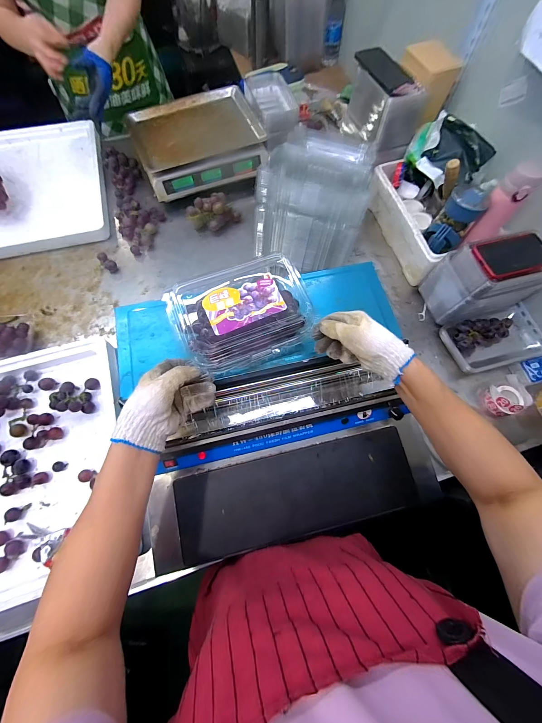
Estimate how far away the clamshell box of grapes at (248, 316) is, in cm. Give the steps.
Edge pixels: (181, 338), (308, 295)
Real size ≈ 20.1 cm
Apparent size = sqrt((308 - 181)^2 + (338 - 295)^2) = 134 px
Focal length ≈ 280 px
Depth = focal length * real size / apparent size = 280 * 20.1 / 134 = 42.0 cm
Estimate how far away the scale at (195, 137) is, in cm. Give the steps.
Edge pixels: (138, 161), (262, 124)
Real size ≈ 38.1 cm
Apparent size = sqrt((262 - 138)^2 + (161 - 124)^2) = 129 px
Depth = focal length * real size / apparent size = 280 * 38.1 / 129 = 82.7 cm
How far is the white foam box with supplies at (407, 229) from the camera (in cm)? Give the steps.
Edge pixels: (375, 168), (427, 274)
Real size ≈ 30.0 cm
Apparent size = sqrt((427 - 375)^2 + (274 - 168)^2) = 118 px
Depth = focal length * real size / apparent size = 280 * 30.0 / 118 = 71.2 cm
